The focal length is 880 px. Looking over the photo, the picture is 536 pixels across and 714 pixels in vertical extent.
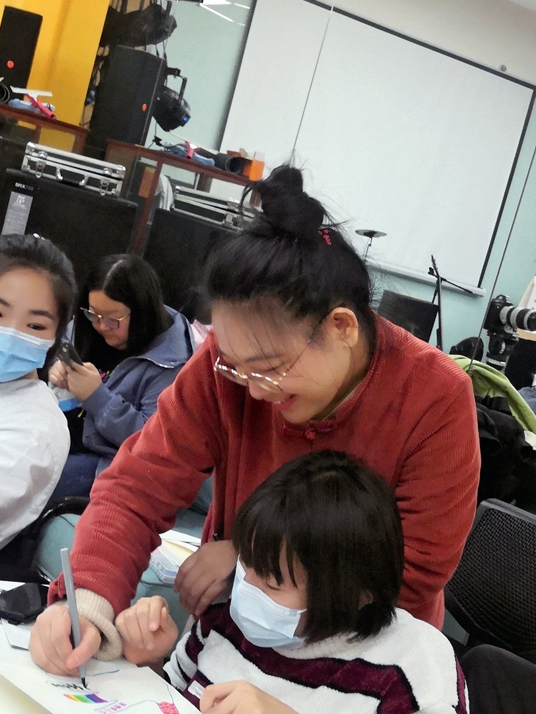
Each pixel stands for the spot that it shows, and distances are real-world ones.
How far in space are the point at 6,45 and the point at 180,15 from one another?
0.97 m

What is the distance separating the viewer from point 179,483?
53.1 inches

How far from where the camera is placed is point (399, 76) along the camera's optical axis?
16.1ft

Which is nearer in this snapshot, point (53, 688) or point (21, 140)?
point (53, 688)

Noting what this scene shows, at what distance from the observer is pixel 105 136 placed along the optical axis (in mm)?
4898

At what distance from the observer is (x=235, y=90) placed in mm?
4830

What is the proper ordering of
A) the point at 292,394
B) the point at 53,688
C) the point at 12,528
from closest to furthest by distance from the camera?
the point at 53,688 < the point at 292,394 < the point at 12,528

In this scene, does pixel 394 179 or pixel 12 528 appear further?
pixel 394 179

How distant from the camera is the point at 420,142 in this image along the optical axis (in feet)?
16.4

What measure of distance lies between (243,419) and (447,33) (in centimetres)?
414

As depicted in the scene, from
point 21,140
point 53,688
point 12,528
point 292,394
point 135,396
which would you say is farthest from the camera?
point 21,140

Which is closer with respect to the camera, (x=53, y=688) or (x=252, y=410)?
(x=53, y=688)

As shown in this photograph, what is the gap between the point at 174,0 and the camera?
15.9 ft

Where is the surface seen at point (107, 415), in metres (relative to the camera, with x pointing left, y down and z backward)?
(0.49, 0.18, -2.67)

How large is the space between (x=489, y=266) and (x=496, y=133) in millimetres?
755

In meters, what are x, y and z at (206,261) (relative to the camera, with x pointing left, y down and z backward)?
(0.09, -0.13, -1.23)

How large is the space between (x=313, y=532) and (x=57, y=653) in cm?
34

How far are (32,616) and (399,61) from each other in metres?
4.36

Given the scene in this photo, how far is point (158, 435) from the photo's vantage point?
1.35 m

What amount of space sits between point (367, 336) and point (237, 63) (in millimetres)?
3888

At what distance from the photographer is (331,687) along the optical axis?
1119 mm

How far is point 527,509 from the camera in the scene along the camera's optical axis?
3026mm

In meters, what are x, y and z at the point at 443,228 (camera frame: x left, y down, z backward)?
(-1.02, -0.75, -5.09)
